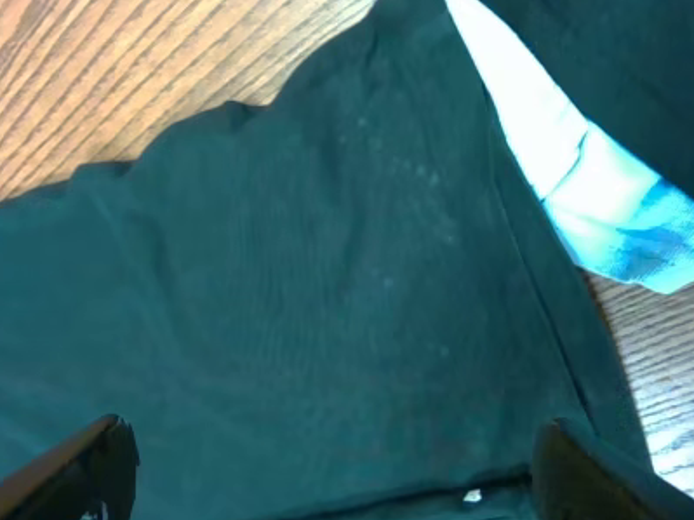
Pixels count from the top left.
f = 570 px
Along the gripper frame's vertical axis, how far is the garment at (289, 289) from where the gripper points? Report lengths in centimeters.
down 4.1 centimeters
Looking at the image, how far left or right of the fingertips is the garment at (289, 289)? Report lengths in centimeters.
left 1.8 centimeters
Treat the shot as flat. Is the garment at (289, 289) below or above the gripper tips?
above
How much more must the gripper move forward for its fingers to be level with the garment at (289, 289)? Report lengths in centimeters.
12.7 centimeters
